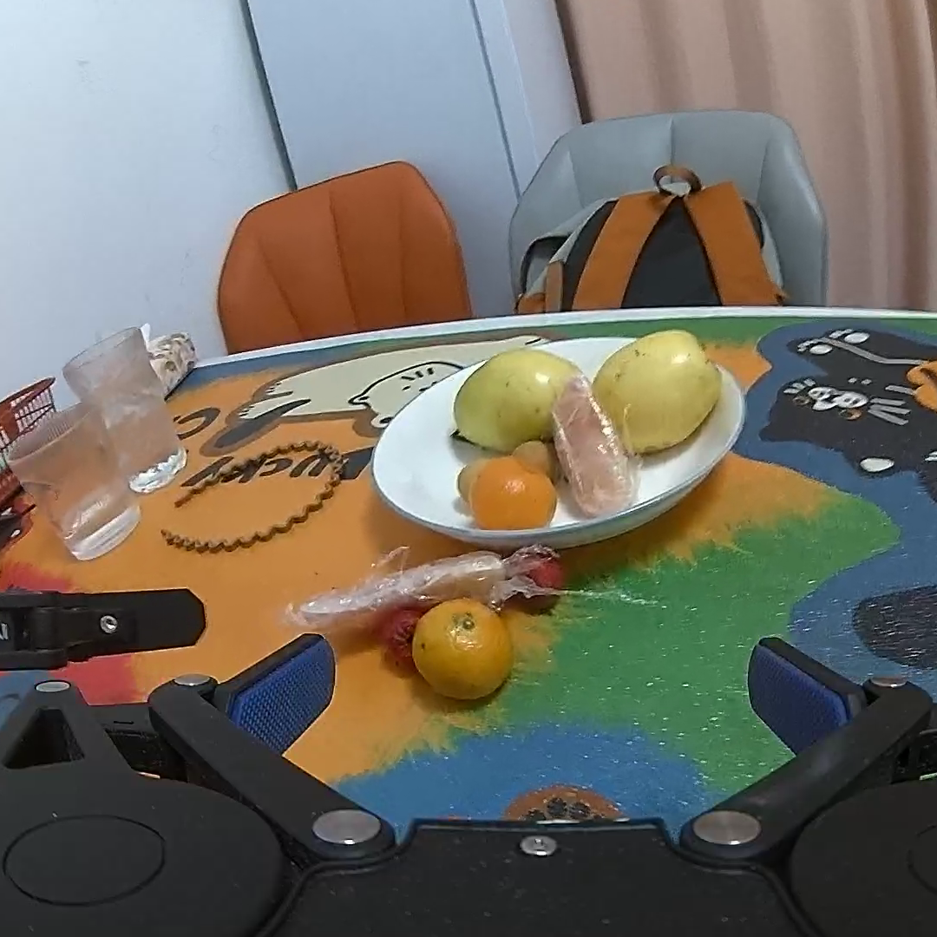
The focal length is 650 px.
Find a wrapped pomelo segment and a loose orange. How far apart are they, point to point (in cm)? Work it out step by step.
Wrapped pomelo segment: at (594, 447), depth ≈ 31.3 cm
Loose orange: at (461, 649), depth ≈ 23.7 cm
Gap in the image plane ≈ 9.8 cm
Depth gap = 31.3 - 23.7 = 7.6 cm
Distance = sqrt(gap in the image plane^2 + depth gap^2) = sqrt(9.8^2 + 7.6^2) = 12.4 cm
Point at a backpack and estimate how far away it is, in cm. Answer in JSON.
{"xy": [663, 258], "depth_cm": 77.8}
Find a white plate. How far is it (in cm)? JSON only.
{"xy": [425, 481], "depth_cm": 36.2}
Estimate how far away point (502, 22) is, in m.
0.940
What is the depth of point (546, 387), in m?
0.347
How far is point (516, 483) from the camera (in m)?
0.303
